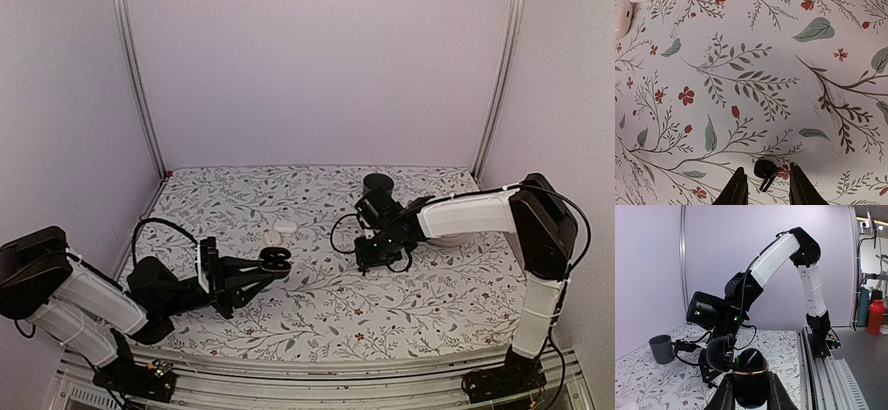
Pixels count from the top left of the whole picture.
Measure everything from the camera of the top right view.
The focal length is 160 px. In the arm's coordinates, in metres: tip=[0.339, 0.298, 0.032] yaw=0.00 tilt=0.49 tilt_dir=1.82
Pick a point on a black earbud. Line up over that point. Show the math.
Black earbud: pixel (764, 168)
Where the gripper would land: (771, 161)
Offset right in the image ≈ -0.005 m
Offset up in the image ≈ -0.005 m
Image right, in the arm's axes = (cos(yaw), sin(yaw)) = (cos(0.00), sin(0.00)) = (1.000, 0.000)
Image up, in the arm's axes = (-sin(yaw), cos(yaw)) = (0.000, 1.000)
Move = offset right × image right + offset up × image up = -0.005 × (1.000, 0.000) + (-0.005) × (0.000, 1.000) = (-0.005, -0.005) m
Goal = tip + move = (0.339, 0.298) + (-0.005, -0.005) = (0.334, 0.293) m
Length of the move = √((-0.005)² + (-0.005)²) = 0.007 m
Lined up before the move (within 0.02 m)? 0.007 < 0.02, so yes
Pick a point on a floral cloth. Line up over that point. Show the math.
Floral cloth: pixel (812, 97)
Where the gripper would land: (771, 161)
Offset right in the image ≈ 0.031 m
Offset up in the image ≈ 0.048 m
Image right, in the arm's axes = (cos(yaw), sin(yaw)) = (cos(0.00), sin(0.00)) = (1.000, 0.000)
Image up, in the arm's axes = (-sin(yaw), cos(yaw)) = (0.000, 1.000)
Move = offset right × image right + offset up × image up = 0.031 × (1.000, 0.000) + 0.048 × (0.000, 1.000) = (0.031, 0.048) m
Goal = tip + move = (0.339, 0.298) + (0.031, 0.048) = (0.370, 0.346) m
Length of the move = √(0.031² + 0.048²) = 0.057 m
Lined up before the move (within 0.02 m)? 0.057 ≥ 0.02, so no
